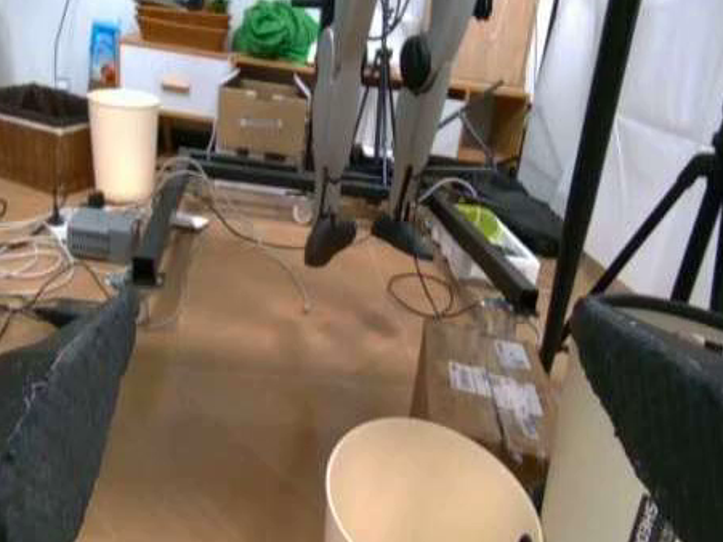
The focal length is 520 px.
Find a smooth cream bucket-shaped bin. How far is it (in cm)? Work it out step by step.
Location: (124, 114)
Endpoints: (92, 145), (156, 145)
Apparent span = 156 - 92 = 64 px
True span ~ 21.7 cm
Depth = focal length * true span / apparent span = 520 * 21.7 / 64 = 176.3 cm
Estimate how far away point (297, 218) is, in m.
1.965
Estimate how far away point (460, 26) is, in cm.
113.5
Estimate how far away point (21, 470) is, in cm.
7.6
